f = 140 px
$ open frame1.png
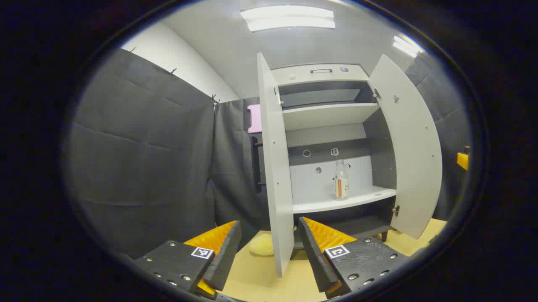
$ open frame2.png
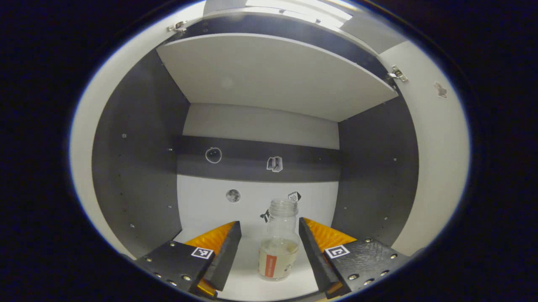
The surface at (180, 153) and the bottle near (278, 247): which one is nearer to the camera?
the bottle near (278, 247)

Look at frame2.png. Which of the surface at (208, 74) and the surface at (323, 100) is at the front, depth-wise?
the surface at (208, 74)

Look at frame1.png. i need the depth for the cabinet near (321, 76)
0.500 meters

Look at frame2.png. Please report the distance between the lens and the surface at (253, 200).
0.342 meters

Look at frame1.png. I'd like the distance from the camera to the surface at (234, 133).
1.119 meters

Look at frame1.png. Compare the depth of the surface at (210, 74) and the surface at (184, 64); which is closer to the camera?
the surface at (184, 64)

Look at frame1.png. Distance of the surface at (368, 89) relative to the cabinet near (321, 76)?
0.260 meters

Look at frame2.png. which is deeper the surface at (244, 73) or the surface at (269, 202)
the surface at (269, 202)

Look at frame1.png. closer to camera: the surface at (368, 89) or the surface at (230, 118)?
the surface at (368, 89)

